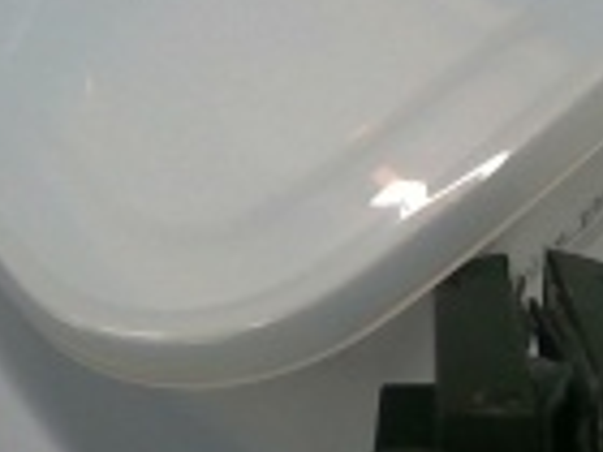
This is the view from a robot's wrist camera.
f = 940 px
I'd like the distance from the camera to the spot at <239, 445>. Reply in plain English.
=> 15.8 centimetres from the camera.
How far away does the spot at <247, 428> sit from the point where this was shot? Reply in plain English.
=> Its depth is about 15.9 centimetres.
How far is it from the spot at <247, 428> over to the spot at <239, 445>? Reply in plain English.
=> ~0.3 centimetres
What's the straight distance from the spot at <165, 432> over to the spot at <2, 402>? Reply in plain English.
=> That's roughly 3.4 centimetres.
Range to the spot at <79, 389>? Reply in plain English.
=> Maybe 17.4 centimetres.
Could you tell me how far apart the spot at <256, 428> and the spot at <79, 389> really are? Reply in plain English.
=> Roughly 3.5 centimetres.
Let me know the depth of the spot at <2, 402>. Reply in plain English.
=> The camera is 17.8 centimetres from the spot at <2, 402>.
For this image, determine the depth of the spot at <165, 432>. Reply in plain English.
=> About 16.4 centimetres.
